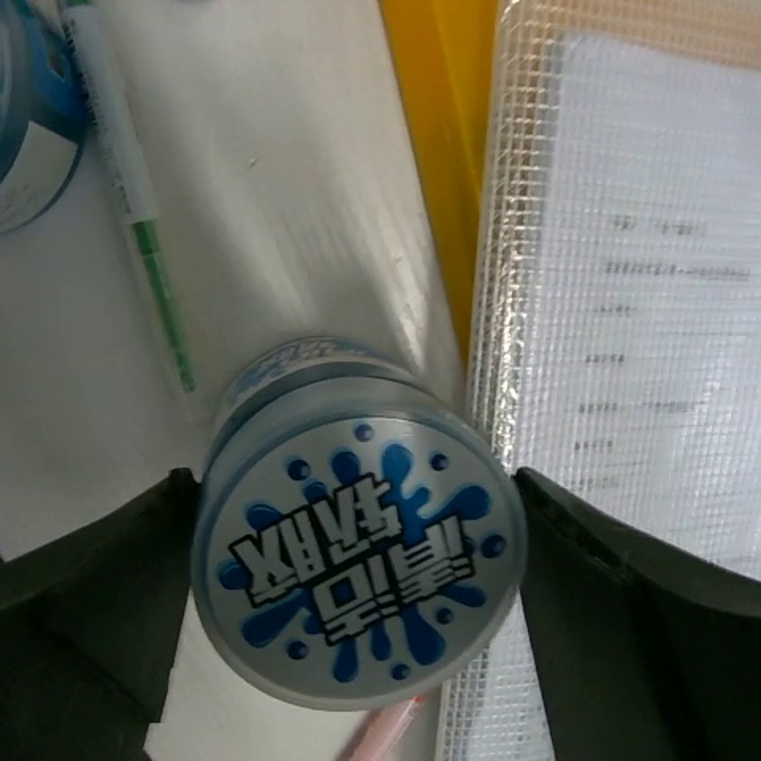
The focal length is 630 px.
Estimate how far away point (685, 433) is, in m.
0.19
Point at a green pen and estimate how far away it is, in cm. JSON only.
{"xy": [141, 210], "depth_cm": 15.1}
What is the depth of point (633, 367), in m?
0.18
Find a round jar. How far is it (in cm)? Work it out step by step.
Location: (360, 539)
Endpoints: (202, 494), (522, 570)
Size in pixels = sqrt((522 - 202)**2 + (570 - 494)**2) = 329 px
Real size ~ 6.2 cm
Distance from the camera = focal length * real size / size in pixels = 630 * 6.2 / 329 = 11.9 cm
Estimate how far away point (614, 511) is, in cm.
18.6
